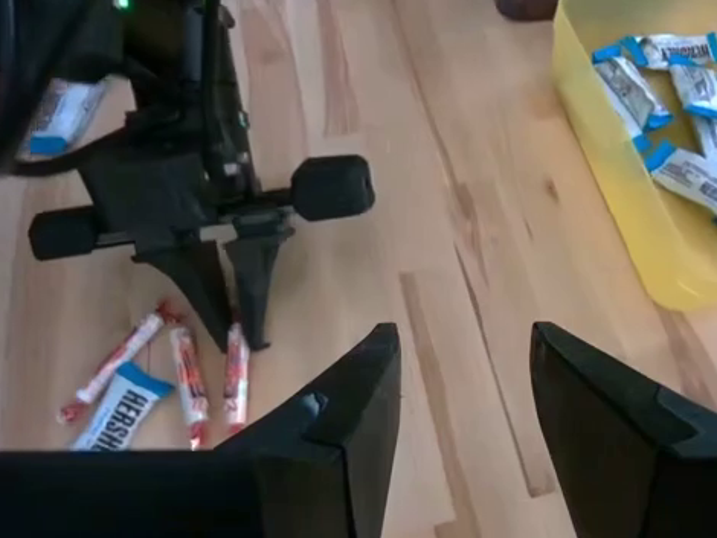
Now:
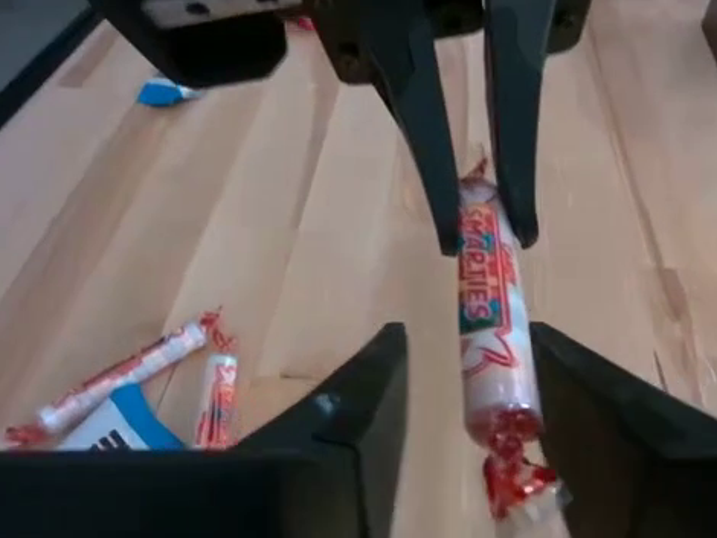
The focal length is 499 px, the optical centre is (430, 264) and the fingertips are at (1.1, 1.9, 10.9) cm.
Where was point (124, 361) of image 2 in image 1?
[115, 350]
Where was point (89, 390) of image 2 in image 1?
[101, 373]
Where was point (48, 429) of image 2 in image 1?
[86, 402]
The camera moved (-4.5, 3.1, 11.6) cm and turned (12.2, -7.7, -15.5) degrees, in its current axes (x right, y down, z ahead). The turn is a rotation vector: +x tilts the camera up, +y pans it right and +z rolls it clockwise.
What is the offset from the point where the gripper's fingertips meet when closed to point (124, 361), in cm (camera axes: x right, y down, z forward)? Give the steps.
Match in image 1: (115, 350)
Lens distortion: small
Without the rotation = (115, 350) rotated by (-12.2, 7.7, 15.5) degrees = (166, 375)
Parallax in x = 166 − 124 = 42 px
Pixels from centre = 166 − 430 = -264 px
Depth = (focal length × move right − pixels from centre × move ahead) / parallax = (499 × (-4.5) − (-264) × 11.6) / 42 = (-2245.5 − (-3062.4)) / 42 = 816.9 / 42 = 19.4 cm
Right of the camera ≈ -12.1 cm
Down from the camera ≈ 3.8 cm
Offset = (right, down, depth) − fingertips = (-12.1, 3.8, 19.4) − (1.1, 1.9, 10.9) = (-13.2, 1.9, 8.5) cm
Between the fingers? no
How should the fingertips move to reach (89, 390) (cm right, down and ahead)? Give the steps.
Match in image 1: (101, 373)
Lens distortion: small
Without the rotation = (101, 373) rotated by (-12.2, 7.7, 15.5) degrees = (146, 393)
Parallax in x = 146 − 89 = 57 px
Pixels from centre = 146 − 430 = -284 px
Depth = (focal length × move right − pixels from centre × move ahead) / parallax = (499 × (-4.5) − (-284) × 11.6) / 57 = (-2245.5 − (-3294.4)) / 57 = 1048.9 / 57 = 18.4 cm
Right of the camera ≈ -12.7 cm
Down from the camera ≈ 4.8 cm
Offset = (right, down, depth) − fingertips = (-12.7, 4.8, 18.4) − (1.1, 1.9, 10.9) = (-13.8, 2.9, 7.5) cm
Between the fingers? no
